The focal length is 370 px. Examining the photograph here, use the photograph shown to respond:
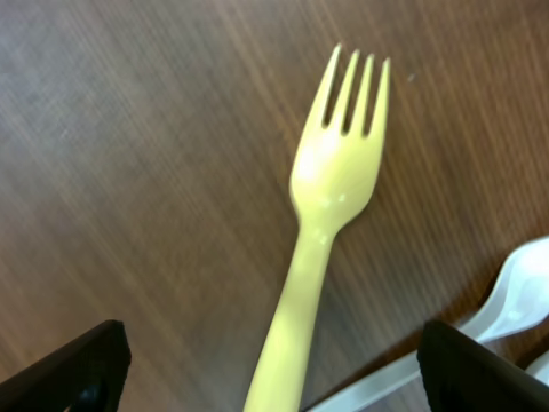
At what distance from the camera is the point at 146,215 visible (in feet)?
0.451

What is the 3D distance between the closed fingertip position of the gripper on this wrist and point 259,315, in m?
0.050

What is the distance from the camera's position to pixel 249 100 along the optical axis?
0.121 meters

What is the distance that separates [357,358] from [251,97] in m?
0.106

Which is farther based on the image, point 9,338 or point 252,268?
point 9,338

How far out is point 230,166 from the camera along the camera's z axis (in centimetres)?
12.9

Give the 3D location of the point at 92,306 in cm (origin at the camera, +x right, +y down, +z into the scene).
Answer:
(-7.5, 4.1, 15.2)

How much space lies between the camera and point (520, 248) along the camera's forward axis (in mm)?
123

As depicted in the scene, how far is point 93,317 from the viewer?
15.4 cm

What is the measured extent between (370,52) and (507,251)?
0.082 m

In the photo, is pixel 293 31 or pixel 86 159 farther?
pixel 86 159

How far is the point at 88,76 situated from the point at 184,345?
10.8 cm

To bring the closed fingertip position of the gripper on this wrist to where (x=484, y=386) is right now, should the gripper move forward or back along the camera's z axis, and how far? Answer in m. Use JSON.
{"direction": "back", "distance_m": 0.028}

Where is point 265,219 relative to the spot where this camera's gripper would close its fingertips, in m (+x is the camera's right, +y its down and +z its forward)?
(-0.003, -0.029, 0.037)

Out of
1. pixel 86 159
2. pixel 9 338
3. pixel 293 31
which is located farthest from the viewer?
pixel 9 338

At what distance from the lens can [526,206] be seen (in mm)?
121

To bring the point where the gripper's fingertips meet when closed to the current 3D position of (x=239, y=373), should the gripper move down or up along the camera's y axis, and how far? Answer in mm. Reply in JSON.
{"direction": "down", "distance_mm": 36}

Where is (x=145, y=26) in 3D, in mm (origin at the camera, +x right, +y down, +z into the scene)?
(-41, -57, 119)

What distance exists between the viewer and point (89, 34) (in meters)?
0.121

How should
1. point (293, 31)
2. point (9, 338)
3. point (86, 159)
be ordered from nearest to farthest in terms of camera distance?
point (293, 31), point (86, 159), point (9, 338)

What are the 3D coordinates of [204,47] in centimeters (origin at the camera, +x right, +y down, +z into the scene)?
(-2.2, -5.1, 11.8)

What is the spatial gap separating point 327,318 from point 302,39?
99 mm

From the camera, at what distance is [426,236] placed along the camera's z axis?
5.03 inches

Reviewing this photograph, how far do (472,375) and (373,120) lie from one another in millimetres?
74

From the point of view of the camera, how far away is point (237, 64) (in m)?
0.119

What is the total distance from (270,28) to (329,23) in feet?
0.060

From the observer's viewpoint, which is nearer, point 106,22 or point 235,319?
point 106,22
